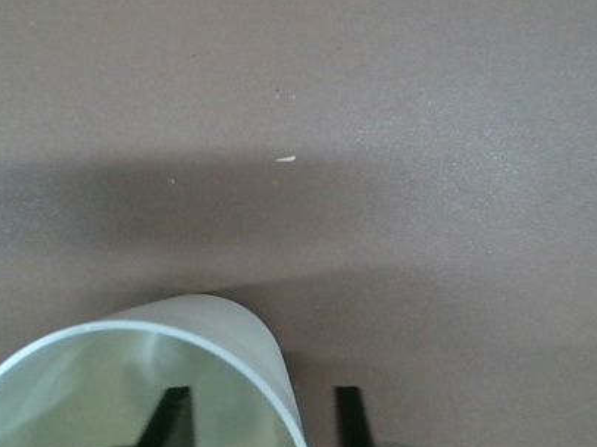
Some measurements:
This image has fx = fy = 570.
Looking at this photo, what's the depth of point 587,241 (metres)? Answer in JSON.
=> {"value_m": 0.185}
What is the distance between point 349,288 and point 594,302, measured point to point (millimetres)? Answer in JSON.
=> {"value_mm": 81}
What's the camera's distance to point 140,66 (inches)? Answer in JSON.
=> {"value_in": 7.4}
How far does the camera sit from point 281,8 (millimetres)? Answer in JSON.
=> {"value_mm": 184}
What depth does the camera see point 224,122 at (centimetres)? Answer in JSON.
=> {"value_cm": 18.7}
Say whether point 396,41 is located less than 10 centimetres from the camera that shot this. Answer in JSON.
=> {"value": false}
